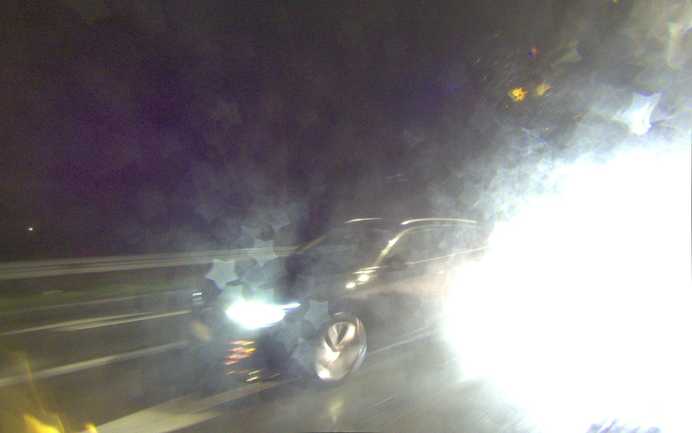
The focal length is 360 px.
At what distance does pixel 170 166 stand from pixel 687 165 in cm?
5720

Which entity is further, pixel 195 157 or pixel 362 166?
pixel 362 166

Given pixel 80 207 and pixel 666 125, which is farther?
pixel 666 125

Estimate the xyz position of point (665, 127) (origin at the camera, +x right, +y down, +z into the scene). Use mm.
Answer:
(46107, -11614, 50974)

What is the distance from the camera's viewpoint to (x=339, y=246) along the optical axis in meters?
4.09

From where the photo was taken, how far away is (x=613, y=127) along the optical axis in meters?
38.6

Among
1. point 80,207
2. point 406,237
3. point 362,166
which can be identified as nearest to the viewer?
point 406,237

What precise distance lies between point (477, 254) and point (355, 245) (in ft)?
4.69

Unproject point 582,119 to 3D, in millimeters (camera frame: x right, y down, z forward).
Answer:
(24176, -8923, 35891)

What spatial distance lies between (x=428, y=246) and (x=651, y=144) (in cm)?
6658

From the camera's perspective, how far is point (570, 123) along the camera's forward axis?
118ft

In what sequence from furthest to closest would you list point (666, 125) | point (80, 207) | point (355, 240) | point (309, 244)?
point (666, 125)
point (80, 207)
point (309, 244)
point (355, 240)

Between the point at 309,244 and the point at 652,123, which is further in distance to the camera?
the point at 652,123

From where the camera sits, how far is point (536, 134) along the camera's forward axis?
112ft

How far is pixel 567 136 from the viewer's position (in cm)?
3590

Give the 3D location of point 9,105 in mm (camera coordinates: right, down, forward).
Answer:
(-12861, -3959, 13861)

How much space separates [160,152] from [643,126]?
66.9 metres

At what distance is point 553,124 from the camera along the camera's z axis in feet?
110

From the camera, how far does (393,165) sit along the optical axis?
58.5 feet

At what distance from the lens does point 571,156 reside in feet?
118

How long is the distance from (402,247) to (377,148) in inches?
607

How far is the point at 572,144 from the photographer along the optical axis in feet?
104

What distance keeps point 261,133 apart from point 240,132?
74cm
